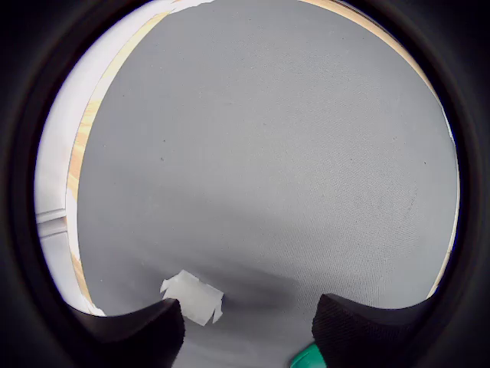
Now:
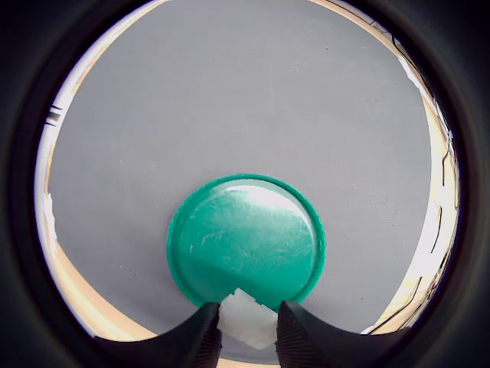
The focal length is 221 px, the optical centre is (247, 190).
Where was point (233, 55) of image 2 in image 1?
[361, 208]
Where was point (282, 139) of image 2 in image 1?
[385, 290]
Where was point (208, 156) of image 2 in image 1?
hidden
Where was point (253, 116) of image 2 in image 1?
[371, 283]
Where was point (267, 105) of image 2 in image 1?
[383, 268]
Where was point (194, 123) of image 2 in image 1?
hidden
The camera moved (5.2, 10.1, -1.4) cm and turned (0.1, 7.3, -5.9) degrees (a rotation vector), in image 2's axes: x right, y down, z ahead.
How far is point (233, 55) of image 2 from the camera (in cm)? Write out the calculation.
Same point in image 1: (361, 208)
Lens distortion: too large to triangulate
Depth ~ 11.2 cm
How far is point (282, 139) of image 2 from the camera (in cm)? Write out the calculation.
Same point in image 1: (385, 290)
Lens distortion: too large to triangulate
Depth ~ 11.3 cm
